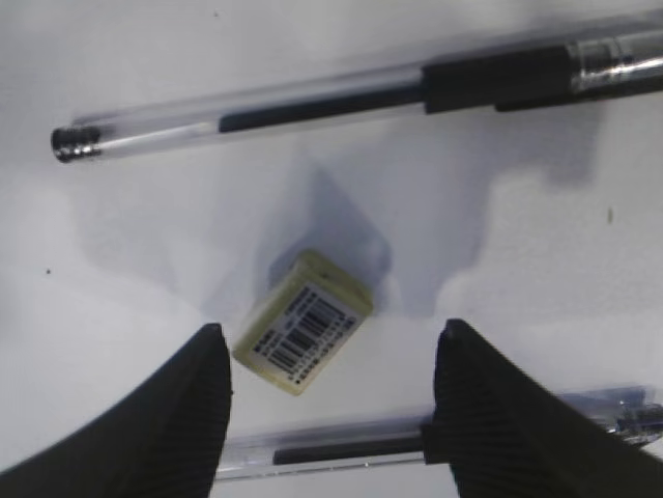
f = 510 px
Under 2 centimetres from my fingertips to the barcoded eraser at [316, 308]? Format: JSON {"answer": true}
